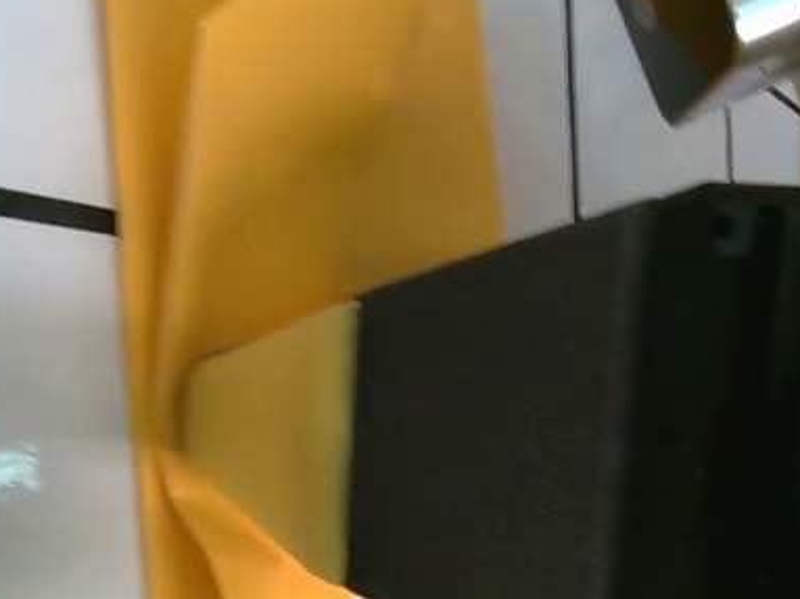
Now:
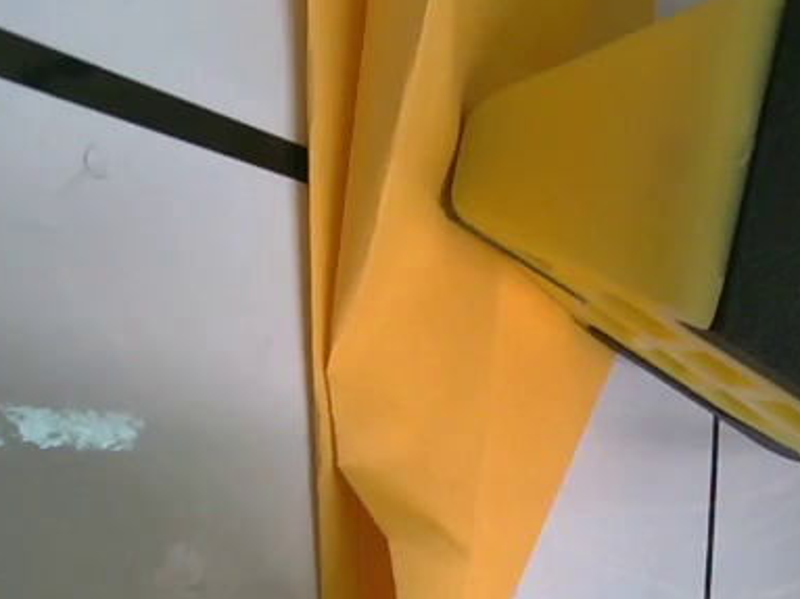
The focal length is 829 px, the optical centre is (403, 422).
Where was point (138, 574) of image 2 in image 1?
out of view
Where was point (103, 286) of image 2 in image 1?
out of view
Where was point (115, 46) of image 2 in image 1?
out of view
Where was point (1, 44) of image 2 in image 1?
out of view
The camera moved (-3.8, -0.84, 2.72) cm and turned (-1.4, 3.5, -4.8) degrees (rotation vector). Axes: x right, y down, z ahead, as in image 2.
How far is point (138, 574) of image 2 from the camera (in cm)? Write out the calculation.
Same point in image 1: out of view, so can't triangulate
Depth ≈ 7.7 cm
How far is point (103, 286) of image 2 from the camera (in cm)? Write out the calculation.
Same point in image 1: out of view, so can't triangulate
Depth ≈ 7.3 cm
